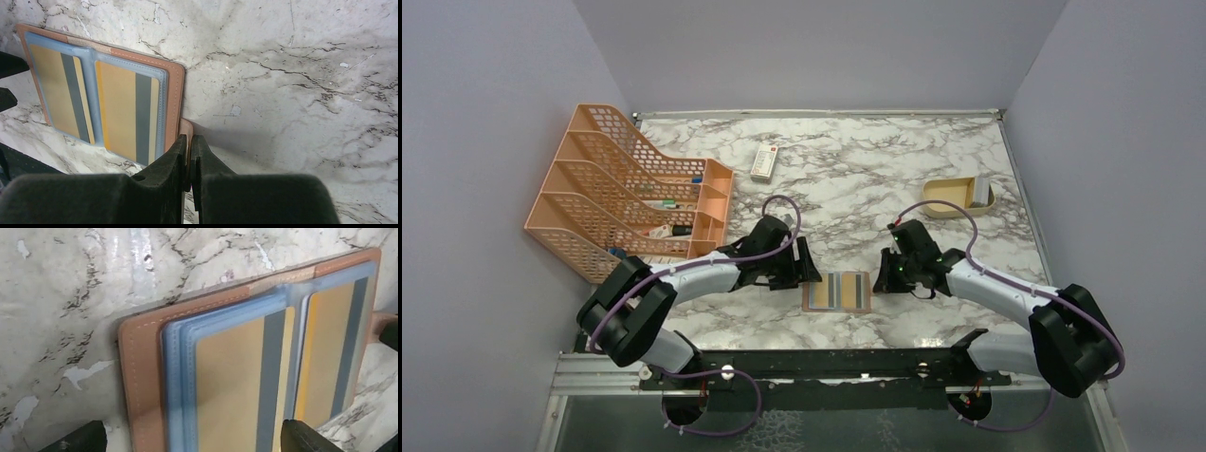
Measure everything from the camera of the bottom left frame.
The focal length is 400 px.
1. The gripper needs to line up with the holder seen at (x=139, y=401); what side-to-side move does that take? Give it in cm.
Left: 2.0 cm
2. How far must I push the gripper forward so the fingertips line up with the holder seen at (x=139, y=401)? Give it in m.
0.010 m
